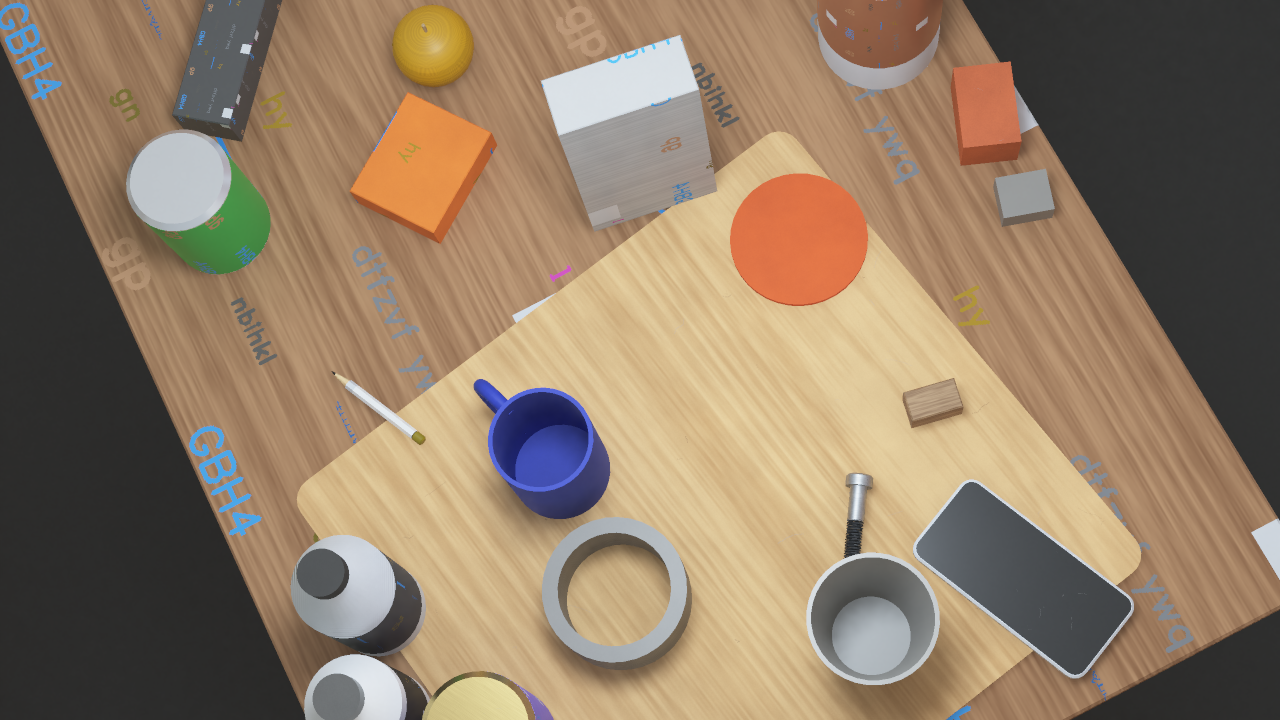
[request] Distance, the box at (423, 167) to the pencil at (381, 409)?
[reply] 0.18 m
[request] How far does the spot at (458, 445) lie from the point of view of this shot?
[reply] 1.46 m
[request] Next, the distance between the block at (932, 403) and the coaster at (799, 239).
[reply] 0.16 m
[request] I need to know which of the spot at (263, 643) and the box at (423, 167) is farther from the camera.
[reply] The spot at (263, 643)
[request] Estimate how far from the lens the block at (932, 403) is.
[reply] 1.41 m
